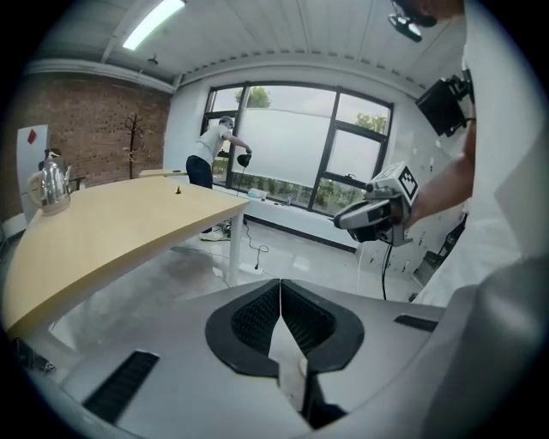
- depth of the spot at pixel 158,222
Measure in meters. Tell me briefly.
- Around 0.3 meters.
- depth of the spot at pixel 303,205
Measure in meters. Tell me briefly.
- Around 2.2 meters.
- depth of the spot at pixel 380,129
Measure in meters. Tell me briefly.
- Around 1.5 meters.
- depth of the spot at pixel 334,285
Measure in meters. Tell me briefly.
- Around 1.1 meters.
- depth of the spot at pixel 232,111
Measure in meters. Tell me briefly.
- Around 1.8 meters.
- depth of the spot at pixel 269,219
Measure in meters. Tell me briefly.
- Around 2.1 meters.
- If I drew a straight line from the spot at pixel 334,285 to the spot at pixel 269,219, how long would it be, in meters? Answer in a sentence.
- That's roughly 1.3 meters.
